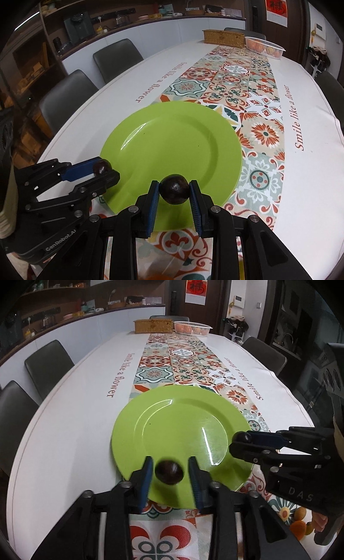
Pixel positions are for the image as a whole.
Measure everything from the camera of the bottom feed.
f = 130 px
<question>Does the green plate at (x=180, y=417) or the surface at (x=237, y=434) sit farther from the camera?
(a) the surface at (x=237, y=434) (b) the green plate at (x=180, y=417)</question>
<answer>b</answer>
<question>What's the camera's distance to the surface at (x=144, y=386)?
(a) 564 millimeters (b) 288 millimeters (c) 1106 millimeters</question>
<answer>b</answer>
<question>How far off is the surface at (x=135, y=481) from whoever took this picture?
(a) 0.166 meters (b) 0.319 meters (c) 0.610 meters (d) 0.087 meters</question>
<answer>d</answer>
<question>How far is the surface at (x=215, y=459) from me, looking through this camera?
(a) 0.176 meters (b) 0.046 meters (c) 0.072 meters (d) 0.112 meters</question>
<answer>a</answer>
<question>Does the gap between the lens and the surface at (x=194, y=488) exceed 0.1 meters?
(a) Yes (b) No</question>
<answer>b</answer>
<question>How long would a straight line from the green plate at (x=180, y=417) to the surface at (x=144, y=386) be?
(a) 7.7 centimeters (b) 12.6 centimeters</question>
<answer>b</answer>
